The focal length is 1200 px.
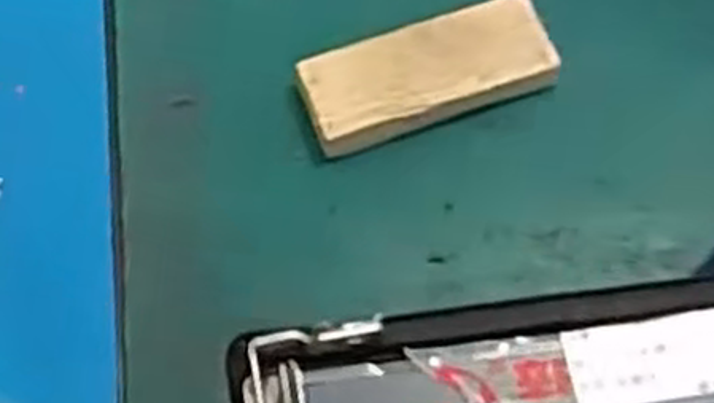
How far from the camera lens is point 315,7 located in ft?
1.607

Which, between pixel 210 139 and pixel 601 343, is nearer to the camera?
pixel 601 343

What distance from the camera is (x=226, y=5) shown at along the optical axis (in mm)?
489

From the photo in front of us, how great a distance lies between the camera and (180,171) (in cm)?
46.4

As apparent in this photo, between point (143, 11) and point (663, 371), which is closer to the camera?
point (663, 371)

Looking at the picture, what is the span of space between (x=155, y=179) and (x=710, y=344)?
237 mm

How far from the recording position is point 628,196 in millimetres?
481

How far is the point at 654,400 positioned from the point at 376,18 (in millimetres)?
241

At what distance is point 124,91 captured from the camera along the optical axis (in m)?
0.468

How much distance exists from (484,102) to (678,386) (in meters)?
0.196

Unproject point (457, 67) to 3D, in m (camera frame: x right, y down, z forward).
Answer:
(0.037, -0.051, 0.456)

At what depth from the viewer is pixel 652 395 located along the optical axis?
0.941 feet

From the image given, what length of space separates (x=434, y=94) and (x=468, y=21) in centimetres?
3.3

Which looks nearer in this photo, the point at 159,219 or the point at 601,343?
the point at 601,343

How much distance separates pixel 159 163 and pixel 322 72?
2.86 inches

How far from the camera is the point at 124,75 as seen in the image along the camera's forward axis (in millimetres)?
472

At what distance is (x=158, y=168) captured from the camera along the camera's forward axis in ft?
1.516

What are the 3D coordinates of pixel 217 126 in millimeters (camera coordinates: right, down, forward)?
(-55, -30, 471)

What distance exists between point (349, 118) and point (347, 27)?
0.181 ft

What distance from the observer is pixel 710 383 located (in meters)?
0.289

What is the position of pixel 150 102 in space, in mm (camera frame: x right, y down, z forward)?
(-82, -39, 467)
